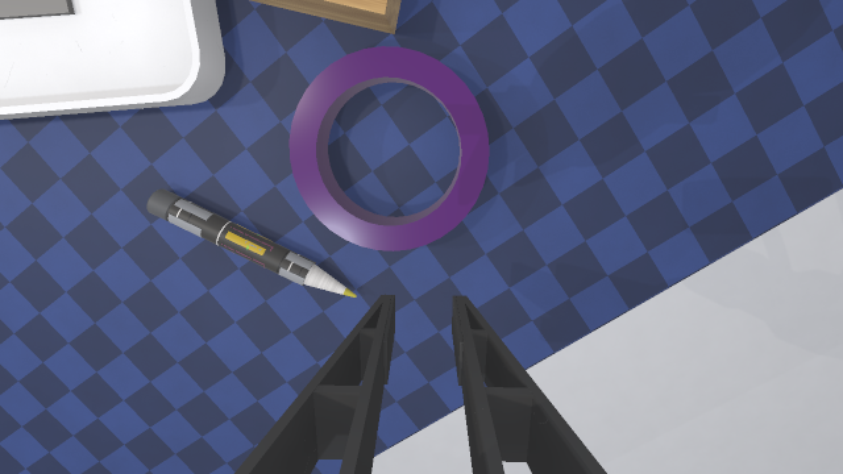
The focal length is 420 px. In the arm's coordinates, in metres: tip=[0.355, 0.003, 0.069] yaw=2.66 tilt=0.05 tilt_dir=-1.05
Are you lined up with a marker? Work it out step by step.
Marker: at (241, 241)
Spot straight below the gripper: (431, 232)
Offset right in the picture ~ -0.110 m
Offset up in the picture ~ -0.003 m
Picture right, in the arm's axes = (cos(yaw), sin(yaw)) = (cos(2.66), sin(2.66)) = (-0.886, 0.463)
Picture up, in the arm's axes = (-sin(yaw), cos(yaw)) = (-0.463, -0.886)
Move = offset right * picture right + offset up * picture up = -0.110 * (-0.886, 0.463) + (-0.003) * (-0.463, -0.886) = (0.099, -0.048) m
New position = tip + move = (0.355, 0.003) + (0.099, -0.048) = (0.454, -0.045) m
Distance to move = sqrt(0.099**2 + (-0.048)**2) = 0.110 m
Lined up (within 0.02 m)? 0.110 >= 0.02, so no
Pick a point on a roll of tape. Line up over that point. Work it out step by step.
Roll of tape: at (322, 120)
Spot straight below the gripper: (431, 232)
Offset right in the picture ~ -0.056 m
Offset up in the picture ~ 0.064 m
Picture right, in the arm's axes = (cos(yaw), sin(yaw)) = (cos(2.66), sin(2.66)) = (-0.886, 0.463)
Picture up, in the arm's axes = (-sin(yaw), cos(yaw)) = (-0.463, -0.886)
Move = offset right * picture right + offset up * picture up = -0.056 * (-0.886, 0.463) + 0.064 * (-0.463, -0.886) = (0.020, -0.083) m
New position = tip + move = (0.355, 0.003) + (0.020, -0.083) = (0.375, -0.080) m
Distance to move = sqrt(0.020**2 + (-0.083)**2) = 0.085 m
Lined up already (within 0.02 m)? 0.085 >= 0.02, so no
